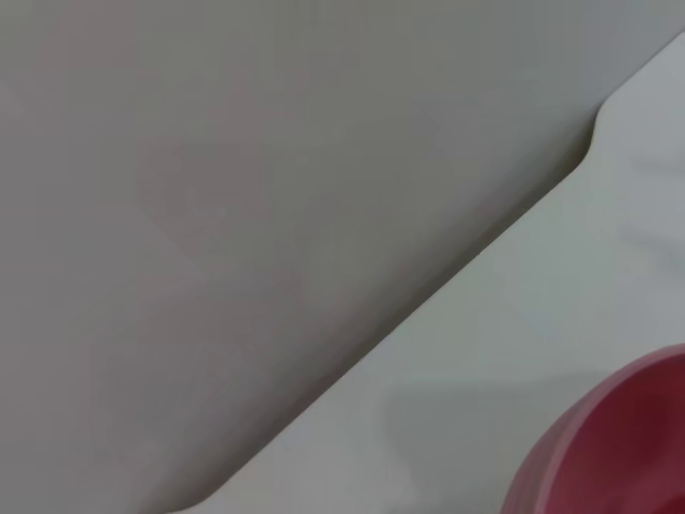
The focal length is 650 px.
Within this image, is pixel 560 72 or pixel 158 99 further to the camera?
pixel 560 72

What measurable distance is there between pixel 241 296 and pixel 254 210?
50 mm

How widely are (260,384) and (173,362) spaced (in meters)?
0.069

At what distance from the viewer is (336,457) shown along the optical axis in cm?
35.7

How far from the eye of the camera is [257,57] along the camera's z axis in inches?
10.24

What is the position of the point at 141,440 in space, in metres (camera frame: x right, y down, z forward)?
(-0.102, 0.095, 0.345)

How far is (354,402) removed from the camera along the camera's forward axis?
0.373m

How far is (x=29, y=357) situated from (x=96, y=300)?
0.035 meters

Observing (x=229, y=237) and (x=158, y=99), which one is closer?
(x=158, y=99)

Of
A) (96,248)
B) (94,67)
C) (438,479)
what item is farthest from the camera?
(438,479)

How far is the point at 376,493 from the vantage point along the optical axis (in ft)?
1.112

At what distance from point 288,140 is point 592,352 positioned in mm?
193

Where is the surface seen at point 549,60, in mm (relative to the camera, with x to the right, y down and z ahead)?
(125, -116, 384)

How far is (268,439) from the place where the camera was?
41.4cm

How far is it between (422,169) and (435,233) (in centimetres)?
5.6

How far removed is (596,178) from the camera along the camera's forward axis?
409 mm

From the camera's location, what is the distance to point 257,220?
309 mm

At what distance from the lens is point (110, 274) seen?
0.903 ft

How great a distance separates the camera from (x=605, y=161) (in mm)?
415

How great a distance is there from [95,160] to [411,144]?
0.553 ft

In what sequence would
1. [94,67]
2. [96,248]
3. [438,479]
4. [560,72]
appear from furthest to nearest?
1. [560,72]
2. [438,479]
3. [96,248]
4. [94,67]

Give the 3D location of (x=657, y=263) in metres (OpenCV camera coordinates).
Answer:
(0.177, 0.002, 0.362)

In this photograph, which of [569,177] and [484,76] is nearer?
[484,76]
